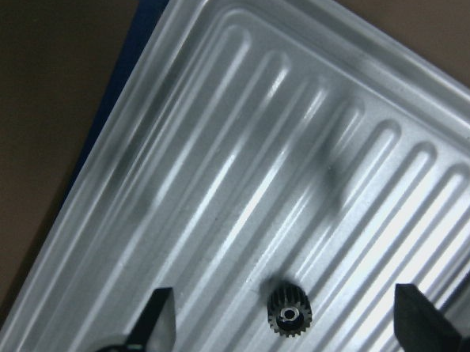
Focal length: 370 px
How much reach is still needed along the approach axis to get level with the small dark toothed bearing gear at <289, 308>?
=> 1.9 cm
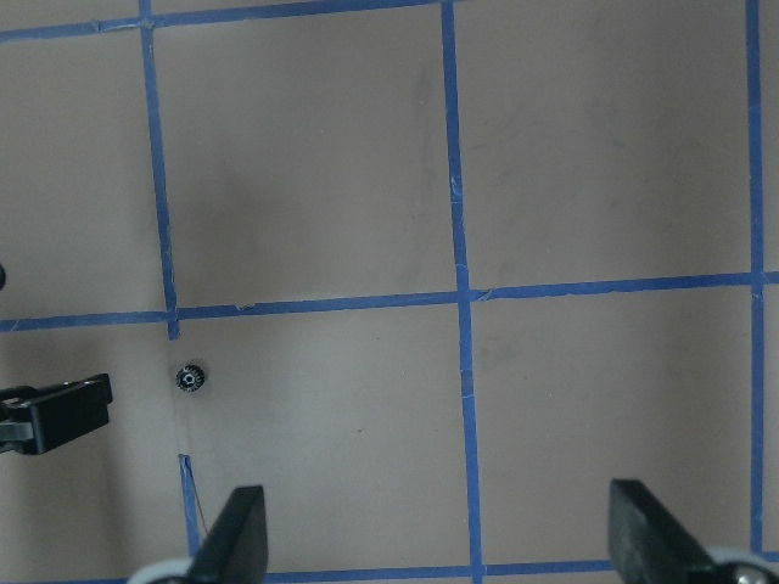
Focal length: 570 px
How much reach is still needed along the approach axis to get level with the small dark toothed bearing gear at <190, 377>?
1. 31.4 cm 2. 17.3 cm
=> 1. 31.4 cm
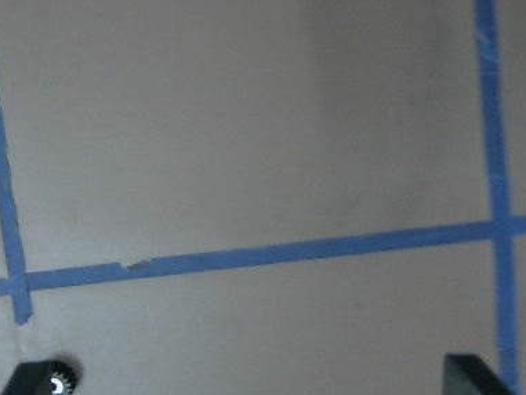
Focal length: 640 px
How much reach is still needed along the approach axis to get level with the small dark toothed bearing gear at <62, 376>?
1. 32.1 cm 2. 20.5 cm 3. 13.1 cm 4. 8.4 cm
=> 2. 20.5 cm
